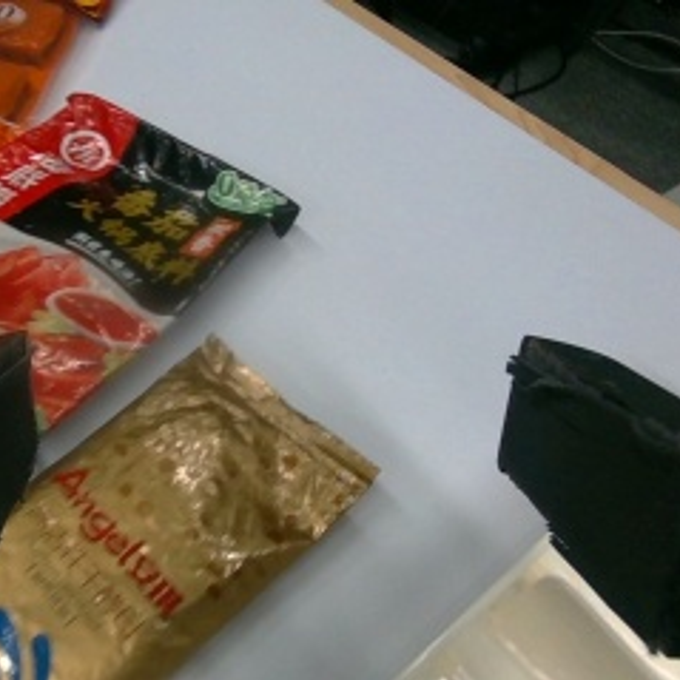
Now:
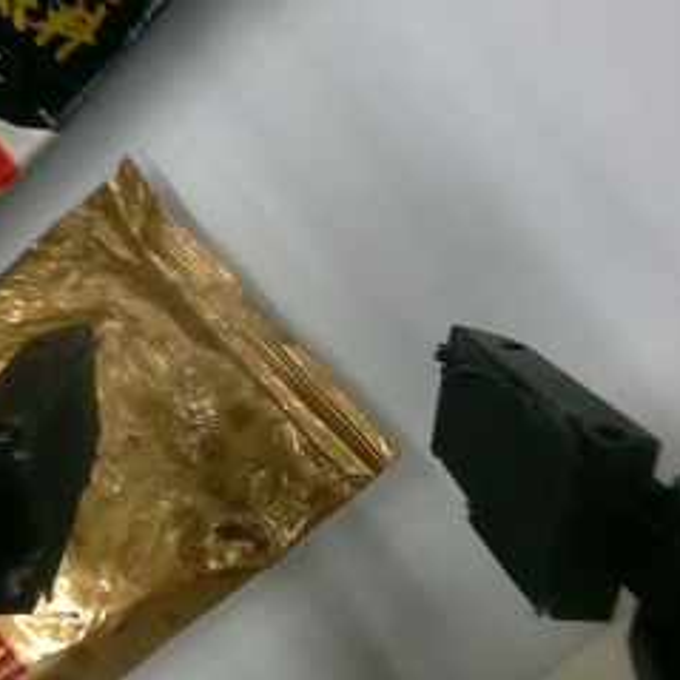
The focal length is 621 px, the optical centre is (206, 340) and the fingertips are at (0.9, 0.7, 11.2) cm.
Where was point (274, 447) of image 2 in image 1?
[310, 476]
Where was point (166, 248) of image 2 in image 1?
[237, 379]
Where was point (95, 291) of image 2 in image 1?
[202, 397]
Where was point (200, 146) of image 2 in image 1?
[246, 332]
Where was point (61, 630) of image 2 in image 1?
[202, 575]
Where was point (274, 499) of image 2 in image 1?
[313, 502]
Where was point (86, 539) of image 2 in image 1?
[213, 523]
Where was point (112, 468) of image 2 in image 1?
[223, 486]
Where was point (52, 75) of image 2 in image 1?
[172, 290]
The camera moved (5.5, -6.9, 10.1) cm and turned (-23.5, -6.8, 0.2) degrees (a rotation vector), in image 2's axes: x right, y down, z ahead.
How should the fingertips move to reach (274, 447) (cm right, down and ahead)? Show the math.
Same point in image 1: (310, 476)
Lens distortion: small
Corrected for the turn = (310, 476) rotated by (23.5, 6.8, -0.2) degrees = (388, 217)
Parallax in y = 217 − 447 = -230 px
Pixels from centre = 217 − 340 = -123 px
Depth = (focal length × move down − pixels from centre × move ahead) ÷ parallax = (621 × (-6.9) − (-123) × 10.1) ÷ (-230) = (-4284.9 − (-1242.3)) ÷ (-230) = -3042.6 ÷ (-230) = 13.2 cm
Right of the camera = (x − centre x) × depth ÷ focal length = (274 − 206) × 13.2 ÷ 621 = 1.4 cm
Down from the camera = (y − centre y) × depth ÷ focal length = (447 − 340) × 13.2 ÷ 621 = 2.3 cm
From the fingertips = (right, down, depth) − fingertips = (1.4, 2.3, 13.2) − (0.9, 0.7, 11.2) = (0.5, 1.6, 2.0) cm
Would closing now pinch that exact spot? no
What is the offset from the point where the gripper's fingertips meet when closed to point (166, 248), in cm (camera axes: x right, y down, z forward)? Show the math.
Same point in image 1: (237, 379)
Lens distortion: small
Corrected for the turn = (237, 379) rotated by (23.5, 6.8, -0.2) degrees = (317, 113)
Parallax in x = 317 − 166 = 151 px
Pixels from centre = 317 − 206 = 111 px
Depth = (focal length × move right − pixels from centre × move ahead) ÷ parallax = (621 × 5.5 − 111 × 10.1) ÷ 151 = (3415.5 − 1121.1) ÷ 151 = 2294.4 ÷ 151 = 15.2 cm
Right of the camera = (x − centre x) × depth ÷ focal length = (166 − 206) × 15.2 ÷ 621 = -1.0 cm
Down from the camera = (y − centre y) × depth ÷ focal length = (248 − 340) × 15.2 ÷ 621 = -2.3 cm
From the fingertips = (right, down, depth) − fingertips = (-1.0, -2.3, 15.2) − (0.9, 0.7, 11.2) = (-1.9, -3.0, 4.0) cm
Would closing now pinch that exact spot? no
